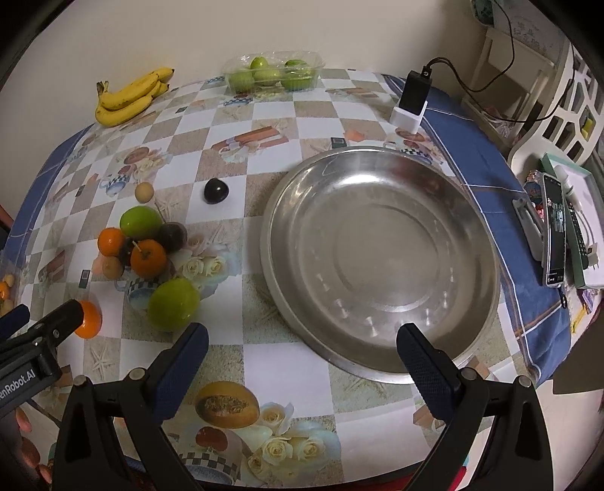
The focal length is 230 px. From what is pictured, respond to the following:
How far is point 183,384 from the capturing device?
0.076 m

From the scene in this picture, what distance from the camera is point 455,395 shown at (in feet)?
0.180

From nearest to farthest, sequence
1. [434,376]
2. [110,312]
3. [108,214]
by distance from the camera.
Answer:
1. [434,376]
2. [110,312]
3. [108,214]

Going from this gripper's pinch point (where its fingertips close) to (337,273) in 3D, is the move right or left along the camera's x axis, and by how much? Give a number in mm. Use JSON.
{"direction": "right", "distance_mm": 32}

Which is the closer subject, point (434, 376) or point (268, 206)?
point (434, 376)

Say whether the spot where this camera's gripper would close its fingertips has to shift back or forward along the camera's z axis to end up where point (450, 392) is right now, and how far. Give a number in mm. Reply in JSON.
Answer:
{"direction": "back", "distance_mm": 73}

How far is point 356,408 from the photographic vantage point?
0.151 metres

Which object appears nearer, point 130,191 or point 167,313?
point 167,313

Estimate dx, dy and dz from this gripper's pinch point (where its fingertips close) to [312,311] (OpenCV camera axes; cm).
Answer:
(0.9, 0.5, 5.5)

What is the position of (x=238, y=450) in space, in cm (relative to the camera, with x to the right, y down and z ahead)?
(-4.8, 14.7, 12.9)

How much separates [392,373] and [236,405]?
121 millimetres

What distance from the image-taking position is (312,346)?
14.8cm

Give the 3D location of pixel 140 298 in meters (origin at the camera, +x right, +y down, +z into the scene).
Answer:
(-0.161, 0.038, 0.191)

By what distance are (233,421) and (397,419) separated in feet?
0.430

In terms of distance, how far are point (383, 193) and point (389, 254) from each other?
0.076 metres

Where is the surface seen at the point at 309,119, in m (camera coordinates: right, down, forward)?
(0.014, -0.212, 0.305)

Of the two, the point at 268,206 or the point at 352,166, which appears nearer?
the point at 268,206

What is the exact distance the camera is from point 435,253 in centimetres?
21.4

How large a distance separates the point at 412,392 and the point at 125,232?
298 millimetres

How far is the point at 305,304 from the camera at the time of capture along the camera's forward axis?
0.599 ft

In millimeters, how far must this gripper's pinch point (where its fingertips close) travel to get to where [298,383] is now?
70

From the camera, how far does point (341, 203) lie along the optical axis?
236 mm

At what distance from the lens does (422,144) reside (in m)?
0.294

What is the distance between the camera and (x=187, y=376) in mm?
80

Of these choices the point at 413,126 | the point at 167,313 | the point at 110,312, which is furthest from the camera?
the point at 413,126

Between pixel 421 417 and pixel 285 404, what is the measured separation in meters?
0.116

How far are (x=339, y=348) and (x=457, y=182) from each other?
0.924 ft
